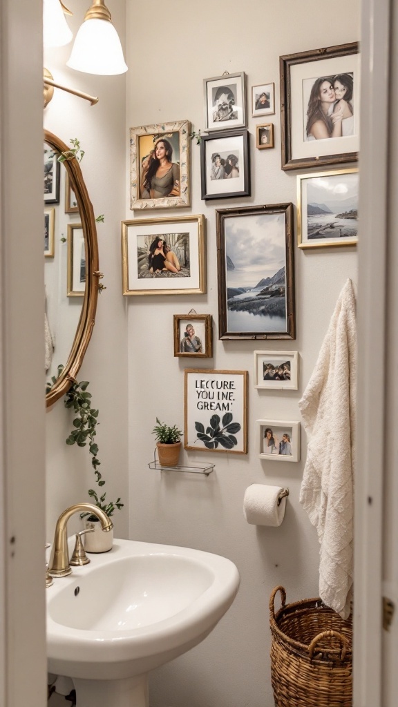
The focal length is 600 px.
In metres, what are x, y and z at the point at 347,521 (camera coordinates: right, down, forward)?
(0.39, 0.44, 1.55)

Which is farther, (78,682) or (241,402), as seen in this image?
(241,402)

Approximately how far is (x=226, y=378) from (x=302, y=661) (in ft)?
2.69

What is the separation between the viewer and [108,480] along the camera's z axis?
194cm

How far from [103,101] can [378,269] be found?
157cm

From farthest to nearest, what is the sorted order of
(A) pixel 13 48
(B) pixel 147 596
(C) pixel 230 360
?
1. (C) pixel 230 360
2. (B) pixel 147 596
3. (A) pixel 13 48

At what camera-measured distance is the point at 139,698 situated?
134 centimetres

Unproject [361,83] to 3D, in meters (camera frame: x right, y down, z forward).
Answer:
(0.15, -0.26, 0.57)

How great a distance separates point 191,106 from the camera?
6.26 feet

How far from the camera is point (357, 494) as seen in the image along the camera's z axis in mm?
583

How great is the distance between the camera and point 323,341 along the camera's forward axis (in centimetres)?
175

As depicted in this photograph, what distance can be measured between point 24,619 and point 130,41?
73.4 inches

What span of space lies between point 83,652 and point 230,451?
85 centimetres

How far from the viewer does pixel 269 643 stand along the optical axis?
72.9 inches

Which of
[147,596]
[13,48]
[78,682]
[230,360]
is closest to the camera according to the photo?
[13,48]

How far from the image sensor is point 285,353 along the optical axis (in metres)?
1.80

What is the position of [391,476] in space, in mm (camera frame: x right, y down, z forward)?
(180, 115, 556)

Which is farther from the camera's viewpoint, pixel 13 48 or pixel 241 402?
pixel 241 402

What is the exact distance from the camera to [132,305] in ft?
6.66

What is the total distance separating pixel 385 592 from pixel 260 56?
1.68m

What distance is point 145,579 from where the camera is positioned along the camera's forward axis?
1625 mm

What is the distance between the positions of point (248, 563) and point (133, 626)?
0.50 meters

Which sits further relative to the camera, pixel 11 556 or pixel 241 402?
pixel 241 402
